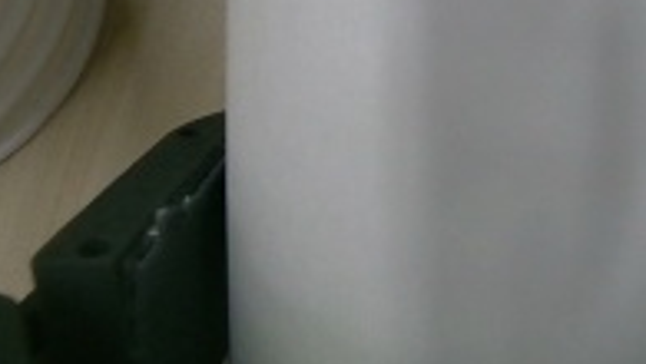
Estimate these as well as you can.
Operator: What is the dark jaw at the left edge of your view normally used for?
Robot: Gripping and holding objects
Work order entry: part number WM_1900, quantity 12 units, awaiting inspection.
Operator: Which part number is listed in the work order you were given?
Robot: WM_1900
Operator: Estimate how far from the lens the surface at [389, 100] is. [m]
Robot: 0.056 m
Operator: Please compute the straight-line distance between the surface at [372, 246] and the point at [564, 100]. [m]
Robot: 0.020 m
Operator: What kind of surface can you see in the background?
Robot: It is a pale, light brown surface that looks like wood.
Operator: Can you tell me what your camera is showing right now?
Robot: A smooth whitish-grey object fills most of the close-up view, with a dark gripper finger beside it and part of a pale, ridged round item in the top left corner.
